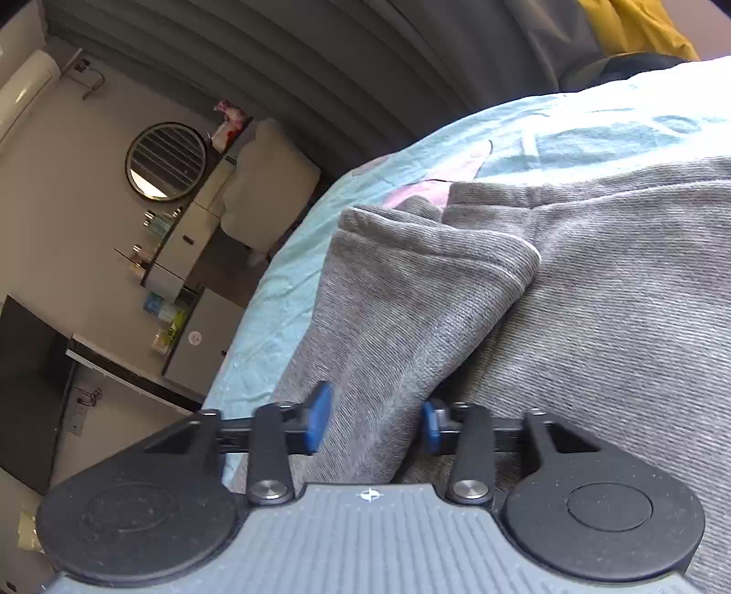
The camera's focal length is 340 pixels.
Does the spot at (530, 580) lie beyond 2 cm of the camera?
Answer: Yes.
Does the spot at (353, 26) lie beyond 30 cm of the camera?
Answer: Yes.
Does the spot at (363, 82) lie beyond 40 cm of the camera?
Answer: Yes.
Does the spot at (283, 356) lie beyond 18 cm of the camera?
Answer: Yes.
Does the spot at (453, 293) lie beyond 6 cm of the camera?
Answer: Yes.
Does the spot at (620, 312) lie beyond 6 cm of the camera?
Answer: Yes.
